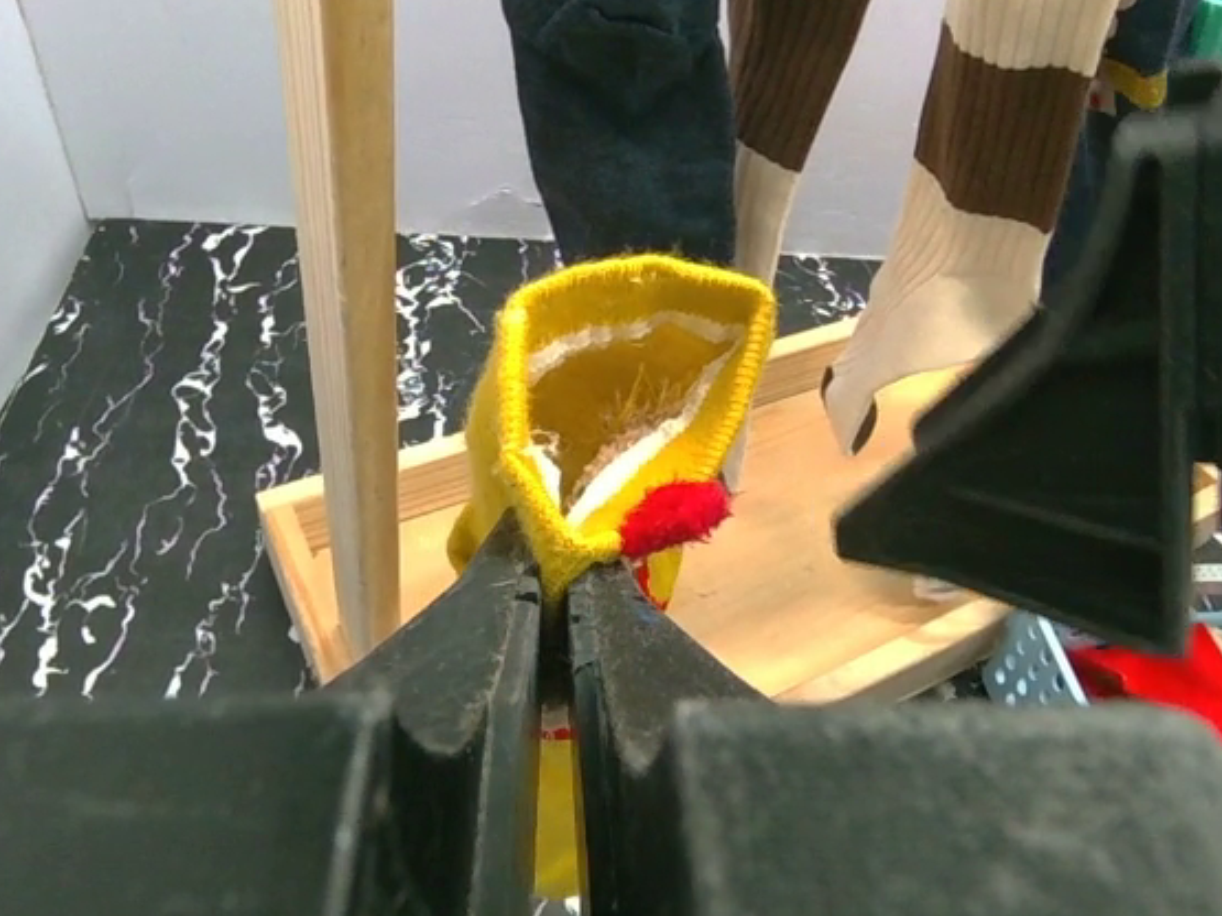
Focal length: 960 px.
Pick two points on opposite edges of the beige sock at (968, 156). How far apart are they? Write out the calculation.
Physical span ~ 6.1 cm
Endpoints: (917, 141), (1065, 185)
Apparent span = sqrt((1065 - 917)**2 + (185 - 141)**2) = 154 px
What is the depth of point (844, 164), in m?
0.777
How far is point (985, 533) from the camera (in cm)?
20.7
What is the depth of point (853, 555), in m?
0.232
